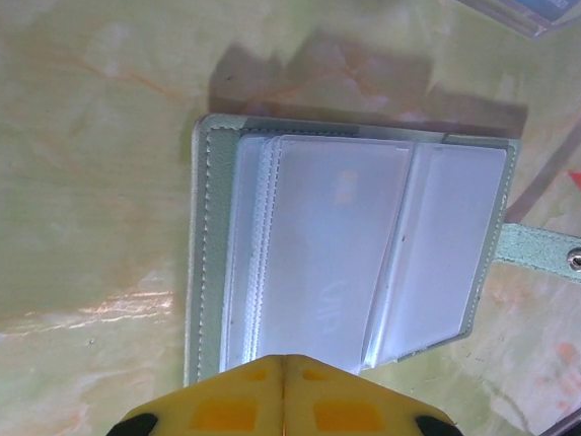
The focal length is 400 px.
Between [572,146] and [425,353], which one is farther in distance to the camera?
[572,146]

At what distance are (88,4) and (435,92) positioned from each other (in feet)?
0.40

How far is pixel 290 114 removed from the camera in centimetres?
12.1

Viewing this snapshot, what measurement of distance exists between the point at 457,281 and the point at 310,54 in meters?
0.13

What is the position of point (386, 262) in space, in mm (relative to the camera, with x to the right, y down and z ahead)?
(37, 17, 154)

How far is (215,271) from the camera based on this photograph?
0.384 ft

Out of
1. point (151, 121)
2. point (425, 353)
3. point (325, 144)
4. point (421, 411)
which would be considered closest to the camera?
point (421, 411)

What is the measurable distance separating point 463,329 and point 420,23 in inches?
5.94

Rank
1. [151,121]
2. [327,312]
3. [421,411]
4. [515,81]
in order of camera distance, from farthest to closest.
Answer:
[515,81] → [327,312] → [151,121] → [421,411]

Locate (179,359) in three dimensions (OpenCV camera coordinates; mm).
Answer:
(-35, 45, 124)

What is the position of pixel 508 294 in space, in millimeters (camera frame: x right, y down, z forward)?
(133, 47, 244)

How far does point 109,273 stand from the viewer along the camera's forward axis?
0.341 feet

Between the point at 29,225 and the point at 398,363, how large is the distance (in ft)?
0.57

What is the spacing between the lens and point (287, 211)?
4.67 inches

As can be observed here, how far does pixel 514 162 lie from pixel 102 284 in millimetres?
183

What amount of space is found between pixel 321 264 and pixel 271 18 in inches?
2.96

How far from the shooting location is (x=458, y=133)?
0.558ft

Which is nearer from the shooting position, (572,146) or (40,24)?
(40,24)

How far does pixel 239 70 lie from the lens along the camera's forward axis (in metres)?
0.11

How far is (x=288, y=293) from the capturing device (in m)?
0.13

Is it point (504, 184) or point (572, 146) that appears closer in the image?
point (504, 184)

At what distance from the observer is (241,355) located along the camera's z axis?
0.415 feet

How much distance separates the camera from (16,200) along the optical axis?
0.09m
